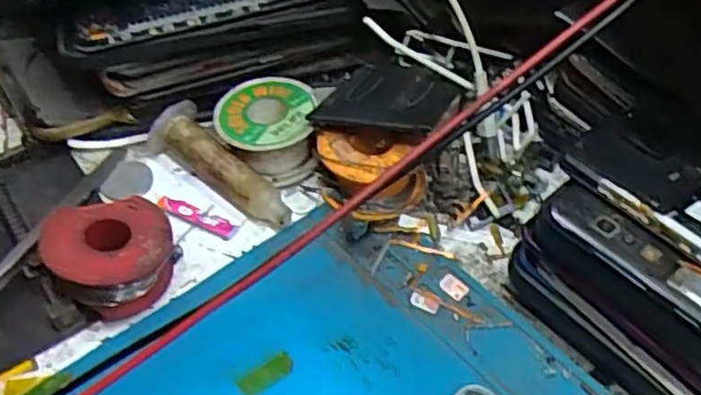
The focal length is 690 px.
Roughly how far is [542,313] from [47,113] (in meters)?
0.268

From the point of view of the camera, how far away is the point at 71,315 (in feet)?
0.964

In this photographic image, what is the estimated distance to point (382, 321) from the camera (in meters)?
0.306

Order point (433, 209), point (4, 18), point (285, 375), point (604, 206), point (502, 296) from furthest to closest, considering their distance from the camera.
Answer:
point (4, 18), point (433, 209), point (502, 296), point (285, 375), point (604, 206)

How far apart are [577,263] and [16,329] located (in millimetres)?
235

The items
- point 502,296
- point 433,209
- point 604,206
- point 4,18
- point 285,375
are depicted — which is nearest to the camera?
point 604,206

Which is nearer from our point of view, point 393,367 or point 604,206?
point 604,206

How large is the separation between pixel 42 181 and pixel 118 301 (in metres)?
0.099

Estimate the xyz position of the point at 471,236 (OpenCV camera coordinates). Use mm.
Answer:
(60, 19, 340)

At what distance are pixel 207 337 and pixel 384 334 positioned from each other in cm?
7.7

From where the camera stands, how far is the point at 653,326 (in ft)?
0.806

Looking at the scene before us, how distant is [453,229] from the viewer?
1.118ft

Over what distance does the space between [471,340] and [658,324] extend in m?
0.083

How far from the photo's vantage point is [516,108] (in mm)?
370

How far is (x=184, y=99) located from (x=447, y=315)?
0.185 meters

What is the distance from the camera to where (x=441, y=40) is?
0.392 m

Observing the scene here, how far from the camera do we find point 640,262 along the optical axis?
9.48 inches

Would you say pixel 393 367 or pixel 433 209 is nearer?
pixel 393 367

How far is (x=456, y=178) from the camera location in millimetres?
357

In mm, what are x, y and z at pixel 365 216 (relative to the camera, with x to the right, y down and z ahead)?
(8, 9, 339)

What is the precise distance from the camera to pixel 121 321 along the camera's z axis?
0.995 feet

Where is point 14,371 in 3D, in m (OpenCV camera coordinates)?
(-0.139, 0.072, 0.286)

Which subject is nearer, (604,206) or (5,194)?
(604,206)
